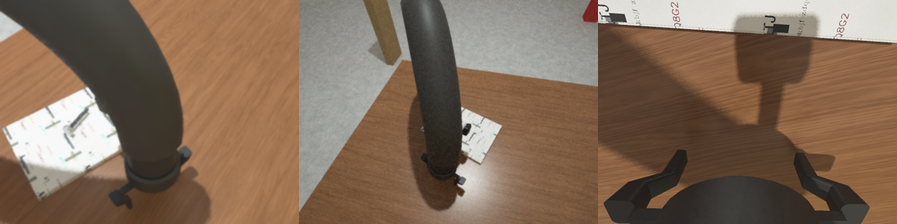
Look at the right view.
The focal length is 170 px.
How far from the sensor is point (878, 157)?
0.13 m

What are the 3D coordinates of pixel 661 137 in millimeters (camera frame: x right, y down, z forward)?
(-66, 20, 130)

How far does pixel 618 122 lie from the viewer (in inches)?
4.88

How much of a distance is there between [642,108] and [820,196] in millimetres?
130

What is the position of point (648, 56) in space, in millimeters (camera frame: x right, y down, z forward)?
(-57, -32, 98)

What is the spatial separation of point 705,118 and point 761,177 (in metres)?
0.07

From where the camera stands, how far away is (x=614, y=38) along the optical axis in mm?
93

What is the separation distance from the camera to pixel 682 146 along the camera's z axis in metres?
0.14

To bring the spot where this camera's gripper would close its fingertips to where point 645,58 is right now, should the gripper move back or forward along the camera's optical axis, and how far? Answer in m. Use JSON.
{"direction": "back", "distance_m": 0.029}

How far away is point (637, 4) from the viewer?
0.07 meters

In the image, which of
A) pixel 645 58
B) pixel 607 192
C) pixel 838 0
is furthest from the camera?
pixel 607 192

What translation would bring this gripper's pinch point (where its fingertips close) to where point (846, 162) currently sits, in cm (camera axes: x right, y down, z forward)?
(8.5, 0.7, 1.1)

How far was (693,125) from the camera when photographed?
12.3cm

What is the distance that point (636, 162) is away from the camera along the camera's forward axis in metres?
0.15

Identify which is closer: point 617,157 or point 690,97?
point 690,97

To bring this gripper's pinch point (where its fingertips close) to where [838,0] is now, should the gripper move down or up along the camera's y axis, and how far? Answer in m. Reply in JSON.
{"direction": "up", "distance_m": 0.082}

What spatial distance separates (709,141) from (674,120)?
0.03m

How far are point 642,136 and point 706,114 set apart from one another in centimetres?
5.6

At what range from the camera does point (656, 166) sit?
0.15 meters

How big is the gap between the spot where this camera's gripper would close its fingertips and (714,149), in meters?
0.02

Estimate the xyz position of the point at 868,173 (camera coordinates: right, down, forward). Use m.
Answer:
(0.103, 0.052, 0.143)

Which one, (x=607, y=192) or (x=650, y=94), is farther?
(x=607, y=192)

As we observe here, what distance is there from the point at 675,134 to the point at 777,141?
7.7 centimetres

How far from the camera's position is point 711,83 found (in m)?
0.10

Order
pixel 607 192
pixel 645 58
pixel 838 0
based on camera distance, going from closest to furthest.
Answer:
pixel 838 0 → pixel 645 58 → pixel 607 192

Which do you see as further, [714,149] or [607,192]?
[607,192]
